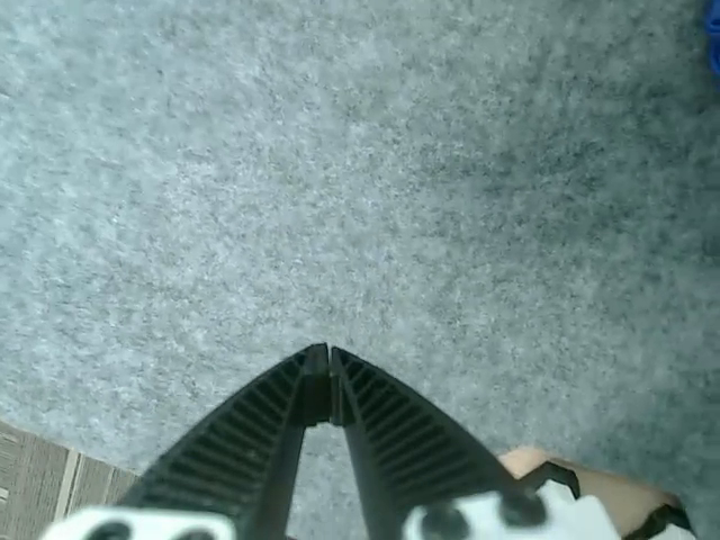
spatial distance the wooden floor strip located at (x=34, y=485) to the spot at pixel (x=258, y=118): 137.5 centimeters
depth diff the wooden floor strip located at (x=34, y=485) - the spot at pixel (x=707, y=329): 101.2 centimeters
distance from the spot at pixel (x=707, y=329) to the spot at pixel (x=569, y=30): 12.9 centimeters
